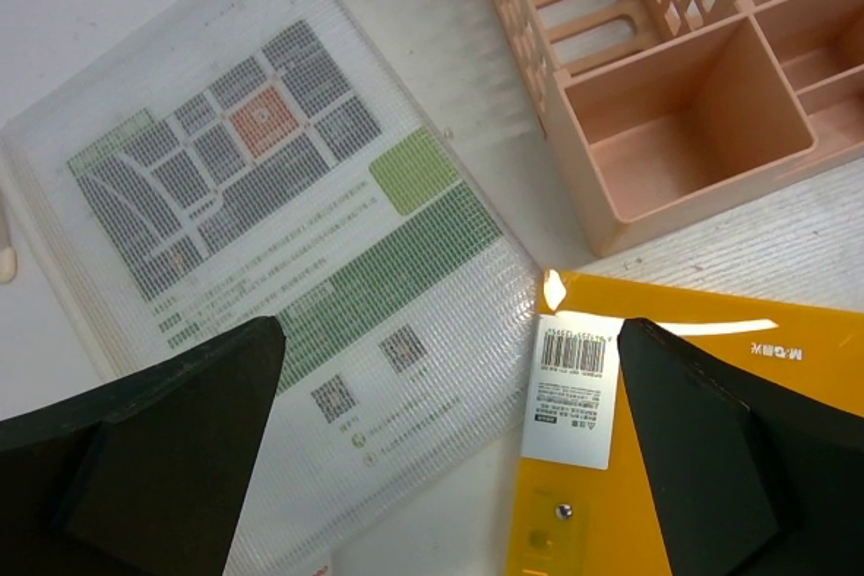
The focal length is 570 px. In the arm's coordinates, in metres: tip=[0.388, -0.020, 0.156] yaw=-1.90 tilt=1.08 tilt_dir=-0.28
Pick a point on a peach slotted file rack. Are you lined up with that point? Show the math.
Peach slotted file rack: pixel (712, 56)
Spot straight below the gripper: (494, 354)
Offset right in the picture: about 0.104 m
Offset up in the picture: about 0.126 m
Picture right, in the arm's axes = (cos(yaw), sin(yaw)) = (cos(-1.90), sin(-1.90)) = (-0.323, -0.946)
Picture up, in the arm's axes = (-sin(yaw), cos(yaw)) = (0.946, -0.323)
Move = offset right * picture right + offset up * picture up = 0.104 * (-0.323, -0.946) + 0.126 * (0.946, -0.323) = (0.086, -0.139) m
New position = tip + move = (0.388, -0.020) + (0.086, -0.139) = (0.474, -0.159) m
Distance to move = sqrt(0.086^2 + (-0.139)^2) = 0.163 m
Lined up (within 0.02 m)? 0.163 >= 0.02, so no
